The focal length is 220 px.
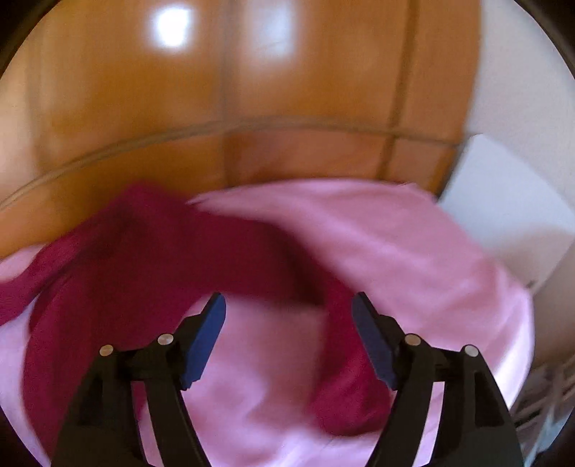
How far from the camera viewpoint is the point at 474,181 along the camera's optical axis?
518mm

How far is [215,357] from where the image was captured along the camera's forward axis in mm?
208

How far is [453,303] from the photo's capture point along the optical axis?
278mm

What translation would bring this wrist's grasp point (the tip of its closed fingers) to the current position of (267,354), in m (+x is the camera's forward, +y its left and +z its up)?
(0.093, 0.022, -0.092)

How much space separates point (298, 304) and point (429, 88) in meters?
0.588

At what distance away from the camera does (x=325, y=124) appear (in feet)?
1.322

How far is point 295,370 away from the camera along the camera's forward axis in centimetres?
20.8

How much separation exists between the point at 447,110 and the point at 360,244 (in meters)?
0.508

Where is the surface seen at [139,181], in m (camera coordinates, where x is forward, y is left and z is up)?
(0.350, 0.283, 0.108)

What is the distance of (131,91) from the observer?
0.778 ft

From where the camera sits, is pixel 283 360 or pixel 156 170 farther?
pixel 156 170

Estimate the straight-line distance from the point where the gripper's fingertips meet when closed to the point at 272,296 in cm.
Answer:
14.5

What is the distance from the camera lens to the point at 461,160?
53.9 centimetres

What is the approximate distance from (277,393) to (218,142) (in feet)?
1.294

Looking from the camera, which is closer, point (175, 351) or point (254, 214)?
point (175, 351)

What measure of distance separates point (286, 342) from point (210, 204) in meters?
0.288

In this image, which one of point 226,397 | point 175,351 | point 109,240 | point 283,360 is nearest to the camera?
point 175,351

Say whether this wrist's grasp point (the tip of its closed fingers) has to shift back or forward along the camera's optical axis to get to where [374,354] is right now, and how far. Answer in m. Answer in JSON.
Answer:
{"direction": "back", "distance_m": 0.049}

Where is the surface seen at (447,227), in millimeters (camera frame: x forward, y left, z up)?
(451, -402, 25)

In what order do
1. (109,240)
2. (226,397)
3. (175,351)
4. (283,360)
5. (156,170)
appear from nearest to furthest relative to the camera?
(175,351)
(226,397)
(283,360)
(109,240)
(156,170)

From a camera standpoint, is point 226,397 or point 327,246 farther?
point 327,246

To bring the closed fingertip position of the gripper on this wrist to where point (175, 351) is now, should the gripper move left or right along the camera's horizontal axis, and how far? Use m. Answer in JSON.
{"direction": "left", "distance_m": 0.043}

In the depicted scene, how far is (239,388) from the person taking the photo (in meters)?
0.186

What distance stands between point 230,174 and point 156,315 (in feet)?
0.973

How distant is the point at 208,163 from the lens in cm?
38.6

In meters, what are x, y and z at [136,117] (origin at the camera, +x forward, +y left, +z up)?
(0.271, 0.255, 0.204)

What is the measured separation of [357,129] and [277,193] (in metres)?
0.229
